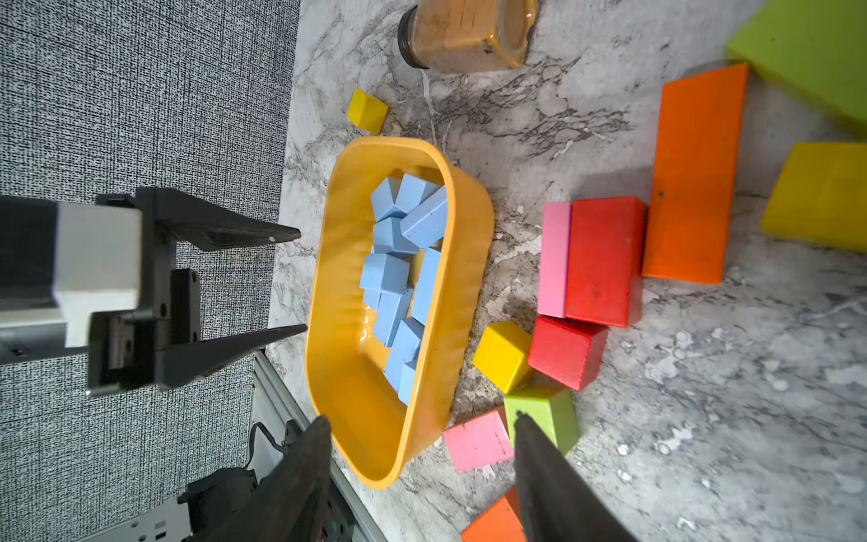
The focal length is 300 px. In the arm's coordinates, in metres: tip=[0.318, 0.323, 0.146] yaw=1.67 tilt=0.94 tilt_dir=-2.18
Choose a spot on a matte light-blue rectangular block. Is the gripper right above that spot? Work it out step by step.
Matte light-blue rectangular block: at (422, 287)
Going straight down, the gripper lands at: (561, 375)
Offset right in the picture ~ -0.113 m
Offset up in the picture ~ 0.046 m
Picture right, in the arm's axes = (cos(yaw), sin(yaw)) = (cos(1.67), sin(1.67)) = (-0.099, 0.995)
Picture up, in the arm's axes = (-sin(yaw), cos(yaw)) = (-0.995, -0.099)
Move = offset right * picture right + offset up * picture up = -0.113 * (-0.099, 0.995) + 0.046 * (-0.995, -0.099) = (-0.035, -0.117) m
Goal = tip + move = (0.318, 0.323) + (-0.035, -0.117) = (0.283, 0.206) m
Length of the move = sqrt((-0.035)**2 + (-0.117)**2) = 0.122 m
Lined up (within 0.02 m)? 0.122 >= 0.02, so no
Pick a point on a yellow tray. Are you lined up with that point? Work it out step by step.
Yellow tray: at (384, 432)
Going straight down, the gripper lands at: (561, 375)
Offset right in the picture ~ -0.163 m
Offset up in the picture ~ -0.078 m
Picture right, in the arm's axes = (cos(yaw), sin(yaw)) = (cos(1.67), sin(1.67)) = (-0.099, 0.995)
Picture up, in the arm's axes = (-sin(yaw), cos(yaw)) = (-0.995, -0.099)
Move = offset right * picture right + offset up * picture up = -0.163 * (-0.099, 0.995) + (-0.078) * (-0.995, -0.099) = (0.094, -0.154) m
Goal = tip + move = (0.318, 0.323) + (0.094, -0.154) = (0.412, 0.169) m
Length of the move = sqrt(0.094**2 + (-0.154)**2) = 0.180 m
Lined up (within 0.02 m)? 0.180 >= 0.02, so no
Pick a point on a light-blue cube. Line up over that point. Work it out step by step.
Light-blue cube: at (417, 189)
Going straight down, the gripper lands at: (561, 375)
Offset right in the picture ~ -0.111 m
Offset up in the picture ~ 0.122 m
Picture right, in the arm's axes = (cos(yaw), sin(yaw)) = (cos(1.67), sin(1.67)) = (-0.099, 0.995)
Picture up, in the arm's axes = (-sin(yaw), cos(yaw)) = (-0.995, -0.099)
Move = offset right * picture right + offset up * picture up = -0.111 * (-0.099, 0.995) + 0.122 * (-0.995, -0.099) = (-0.110, -0.123) m
Goal = tip + move = (0.318, 0.323) + (-0.110, -0.123) = (0.208, 0.200) m
Length of the move = sqrt((-0.110)**2 + (-0.123)**2) = 0.165 m
Already lined up (within 0.02 m)? 0.165 >= 0.02, so no
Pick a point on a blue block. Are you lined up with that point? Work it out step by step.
Blue block: at (386, 269)
Going straight down, the gripper lands at: (561, 375)
Offset right in the picture ~ -0.154 m
Offset up in the picture ~ 0.061 m
Picture right, in the arm's axes = (cos(yaw), sin(yaw)) = (cos(1.67), sin(1.67)) = (-0.099, 0.995)
Picture up, in the arm's axes = (-sin(yaw), cos(yaw)) = (-0.995, -0.099)
Move = offset right * picture right + offset up * picture up = -0.154 * (-0.099, 0.995) + 0.061 * (-0.995, -0.099) = (-0.045, -0.159) m
Goal = tip + move = (0.318, 0.323) + (-0.045, -0.159) = (0.273, 0.164) m
Length of the move = sqrt((-0.045)**2 + (-0.159)**2) = 0.165 m
Lined up (within 0.02 m)? 0.165 >= 0.02, so no
